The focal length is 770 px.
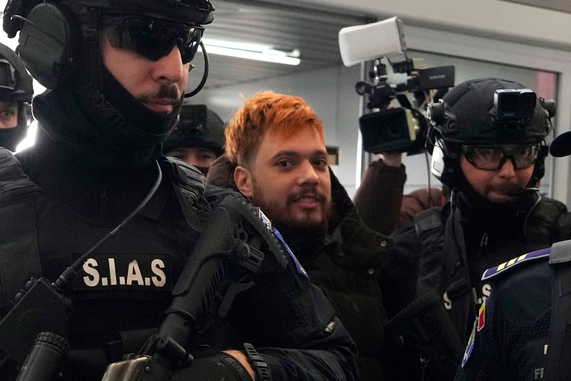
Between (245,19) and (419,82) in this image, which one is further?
(245,19)

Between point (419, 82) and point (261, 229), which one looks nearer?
point (261, 229)

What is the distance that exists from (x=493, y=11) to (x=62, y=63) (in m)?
3.57

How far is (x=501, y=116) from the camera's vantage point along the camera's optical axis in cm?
242

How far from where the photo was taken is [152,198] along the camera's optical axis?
4.80 ft

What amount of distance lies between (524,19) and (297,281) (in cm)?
361

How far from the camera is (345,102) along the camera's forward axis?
28.9ft

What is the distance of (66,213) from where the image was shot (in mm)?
1392

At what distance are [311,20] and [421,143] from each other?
4.87ft

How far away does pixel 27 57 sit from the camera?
4.73ft

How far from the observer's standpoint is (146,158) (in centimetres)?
147

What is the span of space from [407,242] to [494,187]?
347 mm

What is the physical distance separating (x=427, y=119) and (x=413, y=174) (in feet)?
6.17

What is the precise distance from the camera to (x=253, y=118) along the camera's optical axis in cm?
234

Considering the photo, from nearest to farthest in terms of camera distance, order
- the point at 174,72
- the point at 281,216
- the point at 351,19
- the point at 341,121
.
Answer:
the point at 174,72 → the point at 281,216 → the point at 351,19 → the point at 341,121

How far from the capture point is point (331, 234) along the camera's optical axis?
8.02ft

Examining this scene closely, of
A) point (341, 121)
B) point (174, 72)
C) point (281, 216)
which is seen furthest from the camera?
point (341, 121)

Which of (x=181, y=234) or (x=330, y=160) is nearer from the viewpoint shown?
(x=181, y=234)

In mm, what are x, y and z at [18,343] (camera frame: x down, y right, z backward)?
(241, -420, -1208)

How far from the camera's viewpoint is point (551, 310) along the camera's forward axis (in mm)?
1407

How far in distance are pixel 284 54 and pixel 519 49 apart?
2599 millimetres

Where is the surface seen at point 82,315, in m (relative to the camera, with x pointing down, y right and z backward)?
(0.21, -0.35, -1.32)

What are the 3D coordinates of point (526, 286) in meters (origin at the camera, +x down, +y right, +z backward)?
(0.19, 0.48, -1.52)
